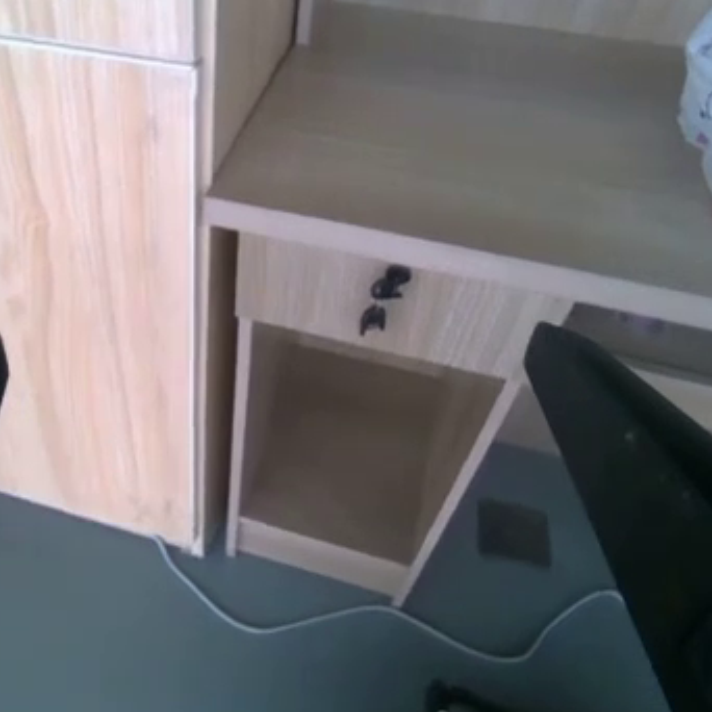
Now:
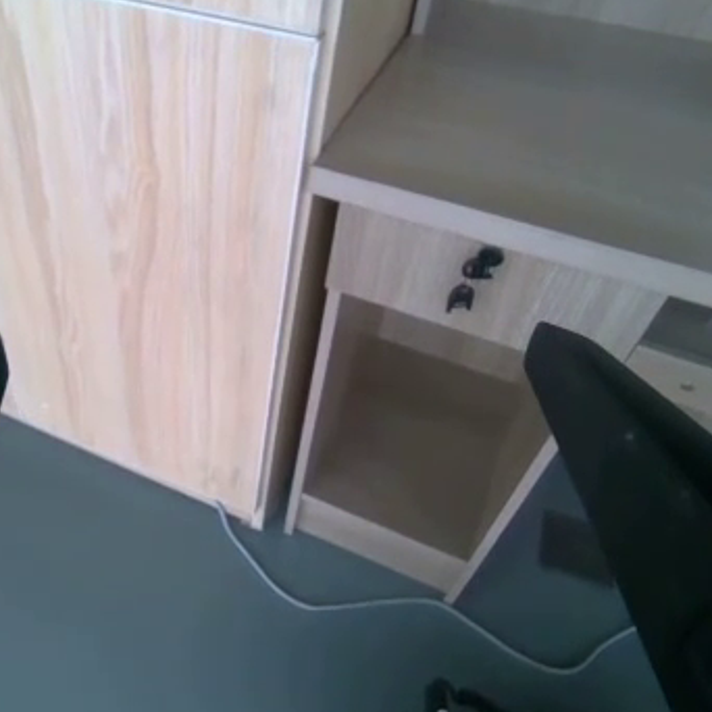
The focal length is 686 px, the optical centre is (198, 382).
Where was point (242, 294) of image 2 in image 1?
[150, 330]
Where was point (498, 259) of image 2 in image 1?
[405, 277]
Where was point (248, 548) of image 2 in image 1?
[191, 577]
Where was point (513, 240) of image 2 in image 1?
[418, 258]
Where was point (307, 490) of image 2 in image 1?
[243, 513]
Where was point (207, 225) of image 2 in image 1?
[104, 264]
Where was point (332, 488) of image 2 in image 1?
[268, 508]
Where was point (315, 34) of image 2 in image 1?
[191, 61]
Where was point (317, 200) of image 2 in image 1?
[215, 231]
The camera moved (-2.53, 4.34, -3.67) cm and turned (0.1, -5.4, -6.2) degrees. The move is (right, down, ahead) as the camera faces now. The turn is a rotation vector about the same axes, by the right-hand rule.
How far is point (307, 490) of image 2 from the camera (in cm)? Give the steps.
In image 1: (243, 513)
Lens distortion: small
Without the rotation = (243, 513) rotated by (-0.1, 5.4, 6.2) degrees = (294, 523)
Parallax in y = 523 − 490 = 33 px
Pixels from centre = 523 − 382 = 141 px
Depth = (focal length × move down − pixels from centre × move ahead) / parallax = (686 × 4.34 − 141 × (-3.67)) / 33 = (2977.24 − (-517.47)) / 33 = 3494.71 / 33 = 105.9 cm
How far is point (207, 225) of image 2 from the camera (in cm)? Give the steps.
In image 1: (104, 264)
Lens distortion: small
Without the rotation = (104, 264) rotated by (-0.1, 5.4, 6.2) degrees = (182, 260)
Parallax in y = 260 − 225 = 35 px
Pixels from centre = 260 − 382 = -122 px
Depth = (focal length × move down − pixels from centre × move ahead) / parallax = (686 × 4.34 − (-122) × (-3.67)) / 35 = (2977.24 − 447.74) / 35 = 2529.5 / 35 = 72.3 cm
